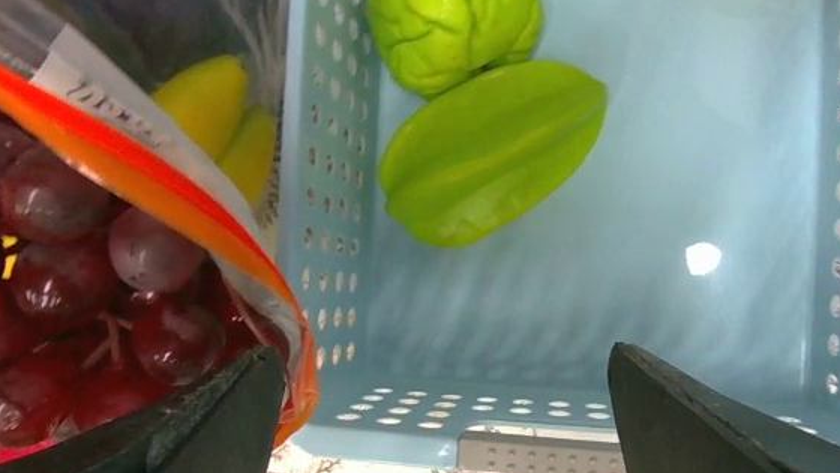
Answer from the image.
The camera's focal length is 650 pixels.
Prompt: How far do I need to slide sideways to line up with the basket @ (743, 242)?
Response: 12.7 cm right.

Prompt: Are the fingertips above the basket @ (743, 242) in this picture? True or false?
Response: False.

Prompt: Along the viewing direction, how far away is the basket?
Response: Approximately 27.5 cm.

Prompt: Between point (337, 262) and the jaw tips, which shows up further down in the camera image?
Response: The jaw tips.

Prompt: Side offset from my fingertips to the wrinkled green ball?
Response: 0.4 cm right.

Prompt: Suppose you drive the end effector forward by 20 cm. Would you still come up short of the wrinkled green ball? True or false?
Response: False.

